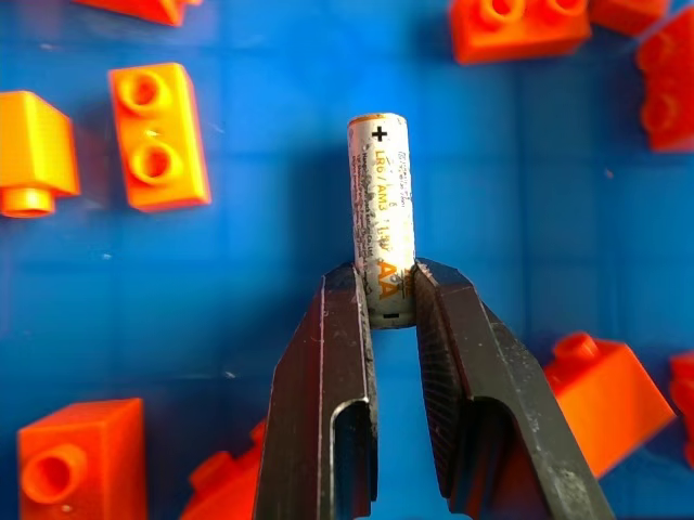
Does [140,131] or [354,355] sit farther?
[140,131]

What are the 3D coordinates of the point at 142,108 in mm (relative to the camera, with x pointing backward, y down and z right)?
(-94, -33, -44)

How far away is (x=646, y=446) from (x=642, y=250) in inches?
2.07

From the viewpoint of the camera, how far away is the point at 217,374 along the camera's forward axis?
0.106 meters

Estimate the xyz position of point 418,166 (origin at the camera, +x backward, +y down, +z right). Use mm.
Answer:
(-113, -24, 20)

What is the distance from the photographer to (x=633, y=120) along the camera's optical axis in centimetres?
11.7

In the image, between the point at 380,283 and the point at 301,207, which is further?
the point at 301,207

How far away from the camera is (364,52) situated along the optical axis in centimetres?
11.3

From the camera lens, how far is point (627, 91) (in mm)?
117

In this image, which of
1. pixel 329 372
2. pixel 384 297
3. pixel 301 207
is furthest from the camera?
pixel 301 207

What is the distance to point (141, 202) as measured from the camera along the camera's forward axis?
0.096 m

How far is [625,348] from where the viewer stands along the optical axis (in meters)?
0.100

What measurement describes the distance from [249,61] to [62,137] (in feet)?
0.162

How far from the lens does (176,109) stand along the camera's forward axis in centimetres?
9.7

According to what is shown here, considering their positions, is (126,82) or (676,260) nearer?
(126,82)

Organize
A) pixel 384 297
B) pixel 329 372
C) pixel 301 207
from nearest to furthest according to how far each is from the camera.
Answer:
pixel 329 372
pixel 384 297
pixel 301 207

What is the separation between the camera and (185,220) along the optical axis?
0.107m

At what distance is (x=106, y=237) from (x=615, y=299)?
134 millimetres

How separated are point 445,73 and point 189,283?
0.087m

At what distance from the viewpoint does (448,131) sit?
0.114 m

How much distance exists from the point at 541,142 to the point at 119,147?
0.110 meters

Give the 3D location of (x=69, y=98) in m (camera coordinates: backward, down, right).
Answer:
(-0.106, -0.040, -0.068)

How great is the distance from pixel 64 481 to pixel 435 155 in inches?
4.40
